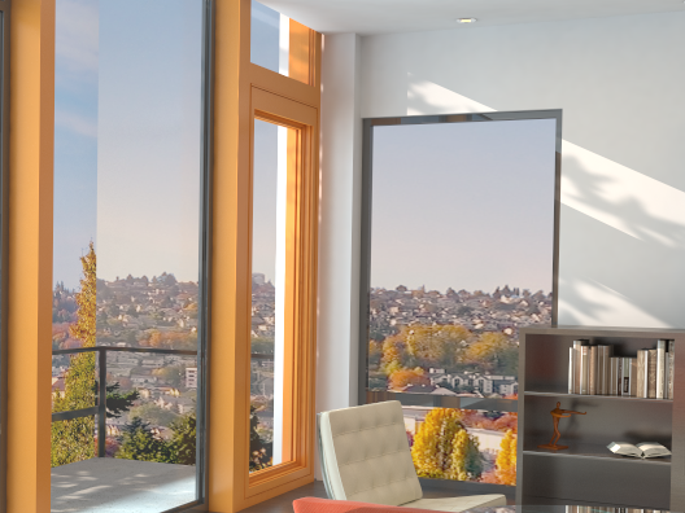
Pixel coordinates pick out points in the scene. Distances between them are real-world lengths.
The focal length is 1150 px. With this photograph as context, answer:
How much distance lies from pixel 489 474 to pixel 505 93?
2.58 m

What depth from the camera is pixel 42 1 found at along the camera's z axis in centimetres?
514

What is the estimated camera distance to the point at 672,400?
6.71 metres

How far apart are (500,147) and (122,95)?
2.86 meters

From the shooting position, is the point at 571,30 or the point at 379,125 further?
the point at 379,125

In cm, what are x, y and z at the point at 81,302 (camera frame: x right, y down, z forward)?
(-132, 23, 576)

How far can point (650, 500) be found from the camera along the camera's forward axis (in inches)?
286

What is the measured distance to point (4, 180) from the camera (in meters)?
5.14

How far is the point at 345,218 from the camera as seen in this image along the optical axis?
808cm

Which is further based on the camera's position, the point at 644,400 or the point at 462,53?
the point at 462,53

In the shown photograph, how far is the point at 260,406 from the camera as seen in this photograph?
7487 millimetres

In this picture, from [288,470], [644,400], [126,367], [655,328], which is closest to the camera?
[126,367]

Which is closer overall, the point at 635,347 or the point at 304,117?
the point at 635,347

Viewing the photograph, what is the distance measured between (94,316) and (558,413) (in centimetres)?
300

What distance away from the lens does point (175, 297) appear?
6.64 m

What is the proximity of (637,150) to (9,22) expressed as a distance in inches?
162

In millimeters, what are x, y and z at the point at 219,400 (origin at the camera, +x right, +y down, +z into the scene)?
(-747, 881, 6948)

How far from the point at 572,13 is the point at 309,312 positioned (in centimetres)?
261

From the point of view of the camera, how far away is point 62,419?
5611mm

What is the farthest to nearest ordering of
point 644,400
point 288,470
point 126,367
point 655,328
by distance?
point 288,470 → point 655,328 → point 644,400 → point 126,367

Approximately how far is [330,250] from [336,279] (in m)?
0.21

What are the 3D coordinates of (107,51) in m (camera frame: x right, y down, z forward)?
(-1.23, -1.07, 5.97)

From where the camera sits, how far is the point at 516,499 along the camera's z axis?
7.03 m
